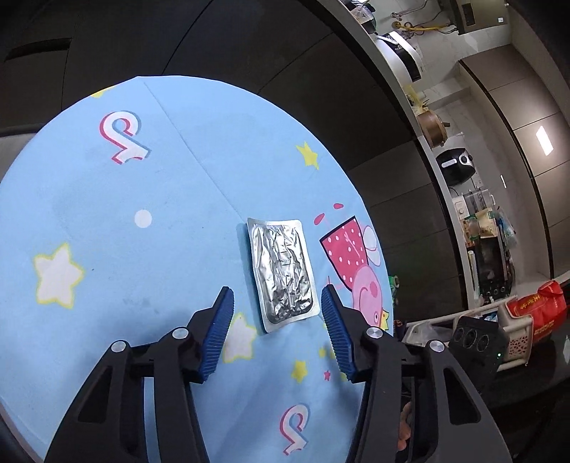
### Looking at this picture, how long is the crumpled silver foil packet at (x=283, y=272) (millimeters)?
about 97 mm

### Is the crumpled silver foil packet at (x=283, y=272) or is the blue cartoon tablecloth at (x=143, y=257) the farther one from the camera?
the crumpled silver foil packet

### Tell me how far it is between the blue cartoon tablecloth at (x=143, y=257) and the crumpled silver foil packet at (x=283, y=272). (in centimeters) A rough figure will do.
about 12 cm

